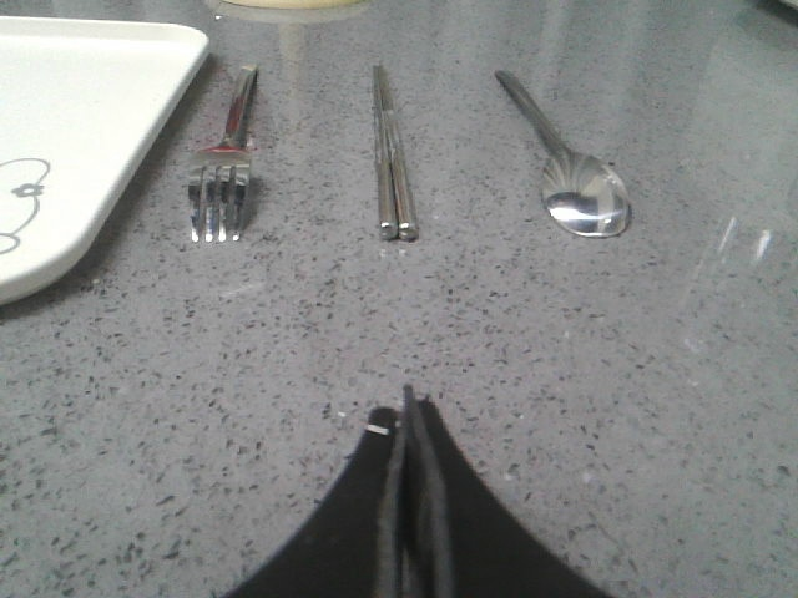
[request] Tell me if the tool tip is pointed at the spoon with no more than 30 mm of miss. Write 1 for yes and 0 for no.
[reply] 0
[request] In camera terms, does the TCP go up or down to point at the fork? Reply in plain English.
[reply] Pointing the TCP at the fork means moving it in the image up.
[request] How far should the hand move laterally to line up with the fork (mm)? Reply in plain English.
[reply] Relative to the jaws, the side-to-side position of the fork is 72 mm left.
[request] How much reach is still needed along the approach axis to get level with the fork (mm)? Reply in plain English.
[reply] The remaining forward travel before the fingers are even with the fork is 151 mm.
